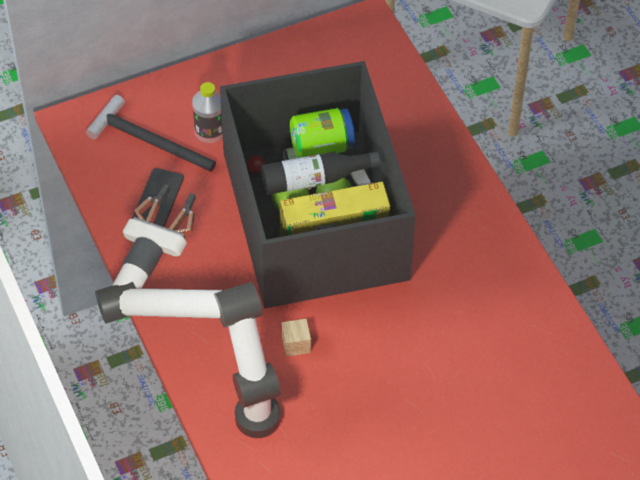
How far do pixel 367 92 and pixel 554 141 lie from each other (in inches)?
53.18

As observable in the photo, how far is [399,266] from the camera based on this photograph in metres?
3.81

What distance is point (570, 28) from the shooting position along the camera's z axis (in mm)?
5302

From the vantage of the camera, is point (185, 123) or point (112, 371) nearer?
point (185, 123)

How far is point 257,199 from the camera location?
156.53 inches

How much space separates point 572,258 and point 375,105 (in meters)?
1.24

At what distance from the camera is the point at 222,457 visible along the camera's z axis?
3.63m

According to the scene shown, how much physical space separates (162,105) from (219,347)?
626 mm

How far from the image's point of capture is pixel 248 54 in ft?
13.81

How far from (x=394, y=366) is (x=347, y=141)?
0.48 meters

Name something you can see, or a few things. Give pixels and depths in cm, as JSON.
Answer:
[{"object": "cube", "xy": [296, 337], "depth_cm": 372.7}, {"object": "jar", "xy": [322, 132], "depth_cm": 388.1}]

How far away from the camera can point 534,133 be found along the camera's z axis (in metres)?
5.15

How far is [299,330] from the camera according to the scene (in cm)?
373.6

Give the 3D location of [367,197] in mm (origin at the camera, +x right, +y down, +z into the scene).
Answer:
(93, -83, 3781)

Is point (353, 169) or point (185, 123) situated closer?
point (353, 169)

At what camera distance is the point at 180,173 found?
400.7 centimetres

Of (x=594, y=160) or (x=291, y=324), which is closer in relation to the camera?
(x=291, y=324)

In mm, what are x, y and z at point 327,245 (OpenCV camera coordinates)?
(14, 11, 3697)
